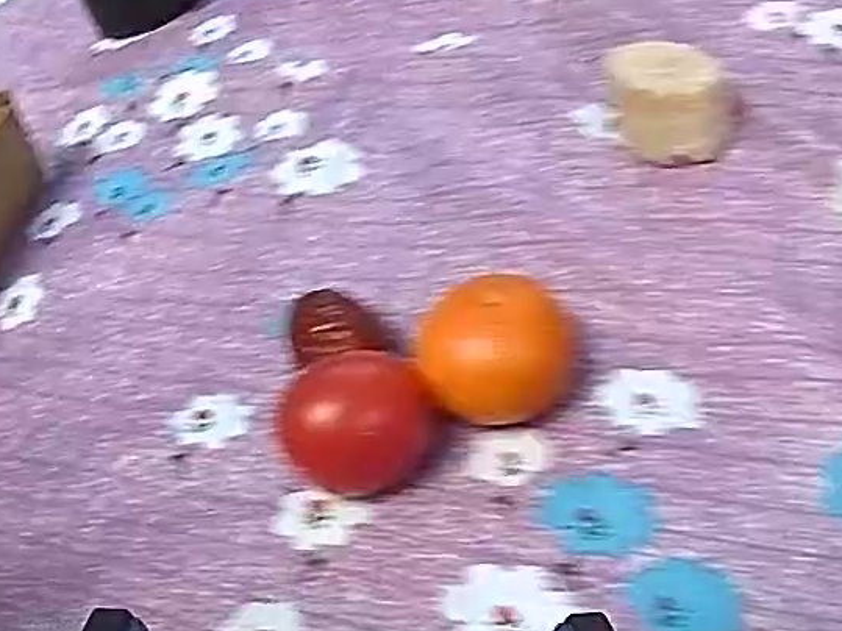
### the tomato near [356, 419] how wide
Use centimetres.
3.2

